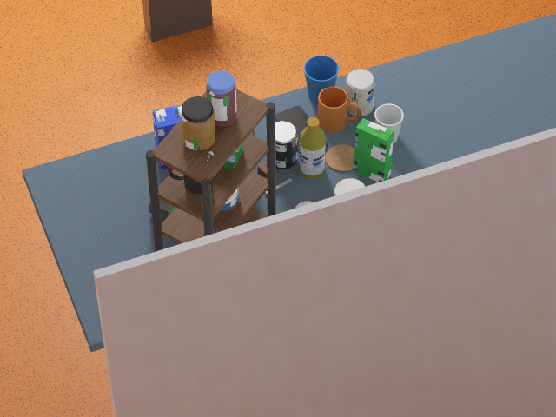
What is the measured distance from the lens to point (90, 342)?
4156 mm

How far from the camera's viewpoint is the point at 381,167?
14.434 feet

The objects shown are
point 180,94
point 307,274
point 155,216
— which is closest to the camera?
point 307,274

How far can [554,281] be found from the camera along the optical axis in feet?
13.94

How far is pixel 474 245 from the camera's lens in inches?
157.04

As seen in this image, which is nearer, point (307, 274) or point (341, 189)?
point (307, 274)

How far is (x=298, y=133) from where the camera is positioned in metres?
4.54

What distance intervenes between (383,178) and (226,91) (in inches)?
26.42

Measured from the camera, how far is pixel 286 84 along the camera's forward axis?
569.2cm

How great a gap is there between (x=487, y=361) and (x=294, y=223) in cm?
97.7

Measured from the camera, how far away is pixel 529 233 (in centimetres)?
403.8

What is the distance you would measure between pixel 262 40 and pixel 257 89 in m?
0.21

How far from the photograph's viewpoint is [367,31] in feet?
19.15

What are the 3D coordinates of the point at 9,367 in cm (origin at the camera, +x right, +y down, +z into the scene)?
(-76.5, 45.5, 503.0)

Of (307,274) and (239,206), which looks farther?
(239,206)

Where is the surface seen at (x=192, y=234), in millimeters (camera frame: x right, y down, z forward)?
(-202, 60, 4161)

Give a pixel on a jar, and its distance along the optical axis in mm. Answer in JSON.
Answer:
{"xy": [222, 97], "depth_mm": 3916}

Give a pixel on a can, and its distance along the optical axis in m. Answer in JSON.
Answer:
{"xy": [285, 145], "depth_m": 4.399}

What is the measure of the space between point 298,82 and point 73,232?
5.027ft
